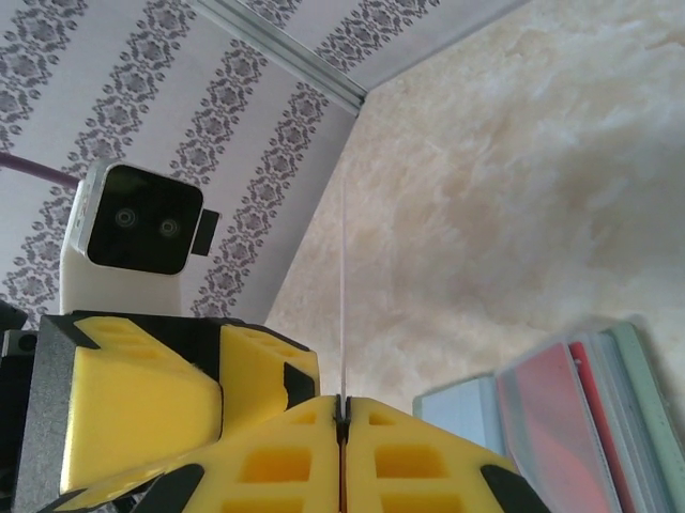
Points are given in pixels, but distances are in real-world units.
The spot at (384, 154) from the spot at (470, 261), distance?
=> 0.272 metres
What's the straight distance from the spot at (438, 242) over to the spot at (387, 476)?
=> 0.323 metres
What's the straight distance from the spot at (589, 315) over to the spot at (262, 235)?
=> 0.621 metres
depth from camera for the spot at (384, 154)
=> 0.560 metres
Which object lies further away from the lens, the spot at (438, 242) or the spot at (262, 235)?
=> The spot at (262, 235)
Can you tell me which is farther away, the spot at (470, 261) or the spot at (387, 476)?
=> The spot at (470, 261)
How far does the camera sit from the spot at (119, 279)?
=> 0.172 metres
